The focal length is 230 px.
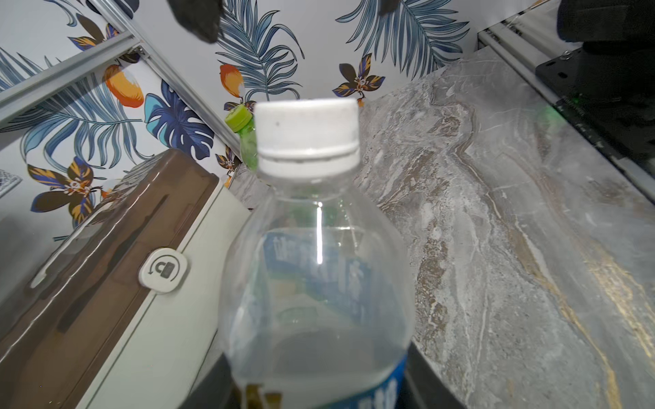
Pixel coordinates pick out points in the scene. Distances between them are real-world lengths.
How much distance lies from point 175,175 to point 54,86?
32.5 centimetres

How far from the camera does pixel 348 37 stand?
0.544 m

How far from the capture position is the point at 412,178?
0.363 metres

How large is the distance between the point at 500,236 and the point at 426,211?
3.39 inches

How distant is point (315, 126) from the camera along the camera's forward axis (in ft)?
0.203

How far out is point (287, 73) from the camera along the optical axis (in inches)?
24.38

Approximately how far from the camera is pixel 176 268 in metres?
0.316

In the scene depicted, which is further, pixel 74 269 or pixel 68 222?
pixel 68 222

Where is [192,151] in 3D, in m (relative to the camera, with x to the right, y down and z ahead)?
(-0.388, -0.117, 0.684)

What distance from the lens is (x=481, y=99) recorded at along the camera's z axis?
392 mm

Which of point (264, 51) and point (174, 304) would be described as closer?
point (174, 304)

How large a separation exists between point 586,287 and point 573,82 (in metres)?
0.263

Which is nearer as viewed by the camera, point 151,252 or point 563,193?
point 563,193

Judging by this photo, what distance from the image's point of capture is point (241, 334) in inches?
2.56

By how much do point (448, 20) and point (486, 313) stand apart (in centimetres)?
55.3

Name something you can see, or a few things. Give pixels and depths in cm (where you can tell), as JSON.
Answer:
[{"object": "green bottle", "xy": [249, 149]}, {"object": "yellow-green cap", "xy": [238, 117], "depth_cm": 27.2}, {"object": "whitish cap", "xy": [306, 136], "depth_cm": 6.2}, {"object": "clear bottle", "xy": [316, 283]}]

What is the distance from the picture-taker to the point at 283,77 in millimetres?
631

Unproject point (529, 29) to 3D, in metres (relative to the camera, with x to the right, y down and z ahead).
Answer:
(0.389, -0.287, 0.429)
